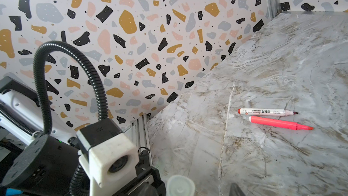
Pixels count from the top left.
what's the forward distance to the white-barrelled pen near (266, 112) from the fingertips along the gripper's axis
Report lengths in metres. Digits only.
0.241
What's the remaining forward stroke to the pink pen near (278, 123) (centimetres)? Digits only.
20.6
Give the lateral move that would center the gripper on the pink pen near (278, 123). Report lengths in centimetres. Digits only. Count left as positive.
-19.5
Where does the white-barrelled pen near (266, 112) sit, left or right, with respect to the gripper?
right
